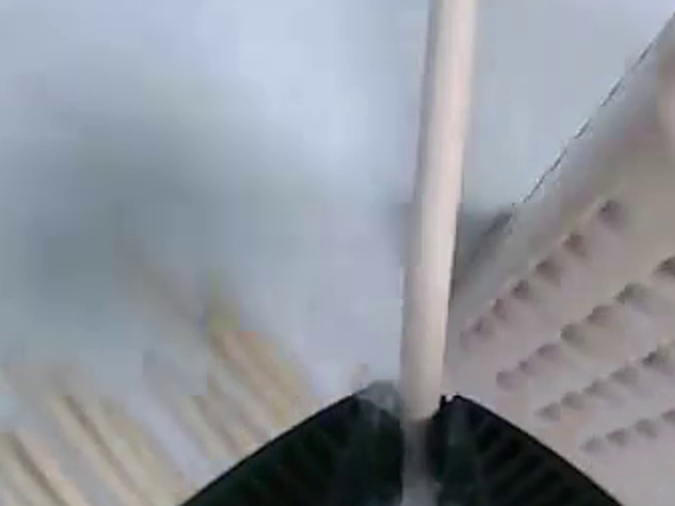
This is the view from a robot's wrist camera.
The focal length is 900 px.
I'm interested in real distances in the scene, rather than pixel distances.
The Euclidean distance from the spot at (107, 9) to the spot at (238, 55) measures 43 mm.
The Euclidean distance from the spot at (215, 314) to the spot at (284, 135) measures 64 mm.
The Euclidean distance from the spot at (9, 304) to the spot at (79, 362) measures 26 mm.
In camera coordinates, the spot at (79, 362) has a depth of 278 mm.
Measured from the camera, the spot at (9, 304) is 276 mm away.
The spot at (107, 9) appears at a camera distance of 309 mm.
In camera coordinates, the spot at (238, 55) has a depth of 311 mm.
